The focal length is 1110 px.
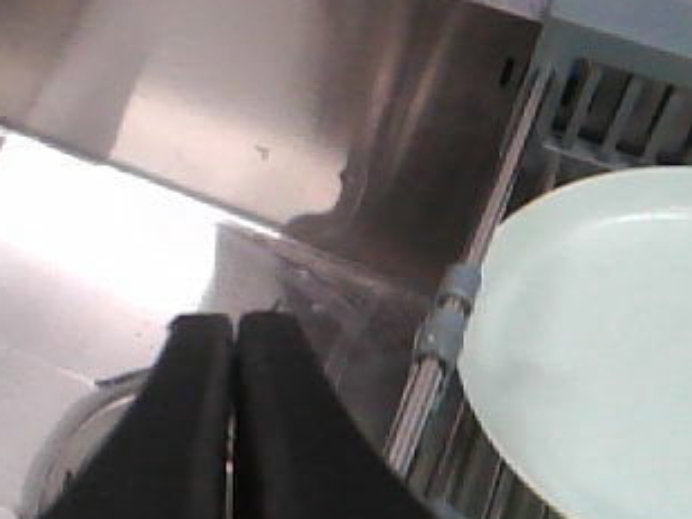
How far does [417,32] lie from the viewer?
516 millimetres

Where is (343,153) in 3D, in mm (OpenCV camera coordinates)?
(-1, -56, 585)

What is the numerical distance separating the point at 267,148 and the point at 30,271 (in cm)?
14.8

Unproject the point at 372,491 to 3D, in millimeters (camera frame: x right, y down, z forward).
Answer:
(2, 17, 85)

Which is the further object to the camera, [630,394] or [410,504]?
[630,394]

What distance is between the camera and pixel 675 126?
491mm

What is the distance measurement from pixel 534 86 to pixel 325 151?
146 mm

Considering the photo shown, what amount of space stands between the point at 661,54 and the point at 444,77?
0.342 feet

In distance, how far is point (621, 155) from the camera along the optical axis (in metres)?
0.508

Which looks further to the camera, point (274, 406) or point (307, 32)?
point (307, 32)

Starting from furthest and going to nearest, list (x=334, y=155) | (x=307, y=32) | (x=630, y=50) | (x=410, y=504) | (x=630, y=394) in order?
(x=334, y=155) > (x=307, y=32) > (x=630, y=50) > (x=630, y=394) > (x=410, y=504)

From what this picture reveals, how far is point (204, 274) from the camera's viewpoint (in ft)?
2.039

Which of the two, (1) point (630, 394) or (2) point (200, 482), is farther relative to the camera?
(1) point (630, 394)

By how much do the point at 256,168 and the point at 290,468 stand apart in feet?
1.757

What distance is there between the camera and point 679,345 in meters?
0.438

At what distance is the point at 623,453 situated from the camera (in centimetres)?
40.4

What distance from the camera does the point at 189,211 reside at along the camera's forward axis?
64.7 centimetres

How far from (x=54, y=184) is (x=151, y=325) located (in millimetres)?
116

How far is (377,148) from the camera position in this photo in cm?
57.4

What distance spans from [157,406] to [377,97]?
1.532 ft

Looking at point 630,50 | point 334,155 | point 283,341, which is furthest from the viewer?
point 334,155

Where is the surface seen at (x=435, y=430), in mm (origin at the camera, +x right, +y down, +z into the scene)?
(31, 59, 407)

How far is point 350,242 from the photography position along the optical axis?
0.626m
